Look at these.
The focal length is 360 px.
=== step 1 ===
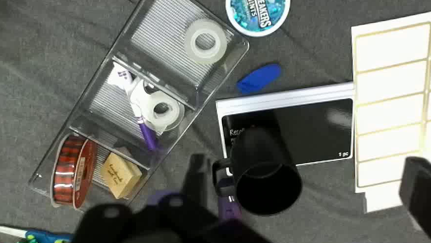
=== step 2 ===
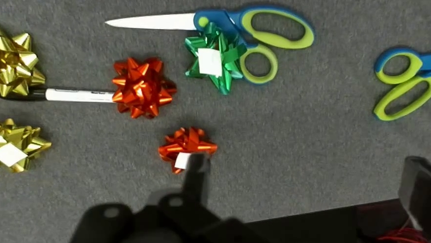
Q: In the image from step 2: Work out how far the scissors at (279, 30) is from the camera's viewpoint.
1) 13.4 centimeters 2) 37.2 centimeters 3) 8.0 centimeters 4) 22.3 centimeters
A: 2) 37.2 centimeters
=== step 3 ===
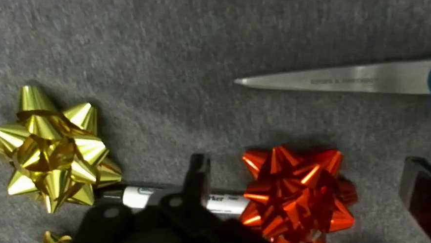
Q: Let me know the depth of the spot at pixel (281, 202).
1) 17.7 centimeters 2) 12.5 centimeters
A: 1) 17.7 centimeters
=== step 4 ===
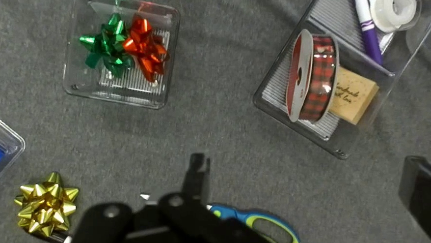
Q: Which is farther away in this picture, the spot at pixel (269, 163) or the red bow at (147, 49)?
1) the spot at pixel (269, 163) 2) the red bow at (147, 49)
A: 1) the spot at pixel (269, 163)
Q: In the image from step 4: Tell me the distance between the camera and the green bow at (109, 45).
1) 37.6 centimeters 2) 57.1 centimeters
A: 1) 37.6 centimeters
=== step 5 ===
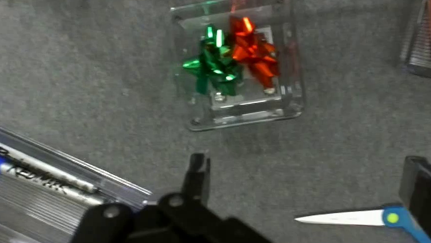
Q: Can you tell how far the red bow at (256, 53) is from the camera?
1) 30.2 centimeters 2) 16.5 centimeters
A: 1) 30.2 centimeters
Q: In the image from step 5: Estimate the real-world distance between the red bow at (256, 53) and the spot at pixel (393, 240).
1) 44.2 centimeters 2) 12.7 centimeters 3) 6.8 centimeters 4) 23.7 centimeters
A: 4) 23.7 centimeters
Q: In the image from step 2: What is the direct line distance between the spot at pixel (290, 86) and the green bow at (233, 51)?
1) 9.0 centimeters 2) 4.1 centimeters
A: 1) 9.0 centimeters
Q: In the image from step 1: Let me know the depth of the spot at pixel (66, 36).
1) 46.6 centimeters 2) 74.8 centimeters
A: 1) 46.6 centimeters
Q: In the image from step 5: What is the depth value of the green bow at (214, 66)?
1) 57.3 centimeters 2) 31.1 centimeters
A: 2) 31.1 centimeters
